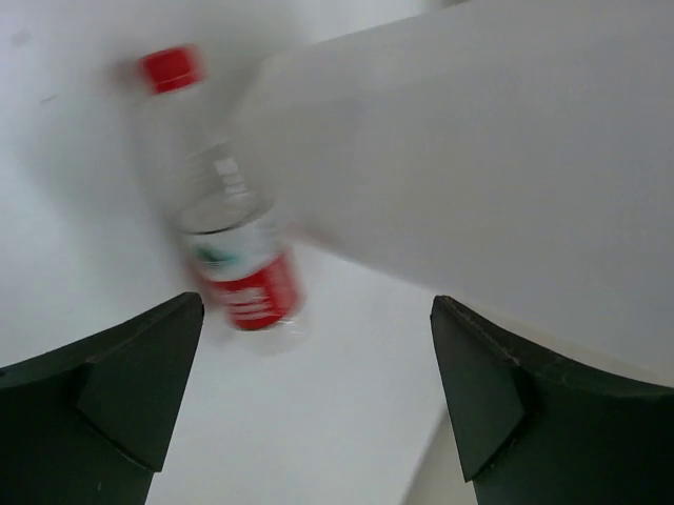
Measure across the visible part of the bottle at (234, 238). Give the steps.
Real size ~ 22.2 cm
Edge pixels: (145, 57), (288, 347)
Size in the image = sqrt((288 - 145)**2 + (347 - 57)**2) = 323 px
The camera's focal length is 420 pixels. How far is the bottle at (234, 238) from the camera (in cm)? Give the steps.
Distance from the camera = focal length * real size / size in the image = 420 * 22.2 / 323 = 28.9 cm
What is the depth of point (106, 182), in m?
0.25
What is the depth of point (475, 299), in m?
0.24
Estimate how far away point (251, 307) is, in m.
0.30
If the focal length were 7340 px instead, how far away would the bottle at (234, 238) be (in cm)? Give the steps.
Distance from the camera = focal length * real size / size in the image = 7340 * 22.2 / 323 = 504.5 cm
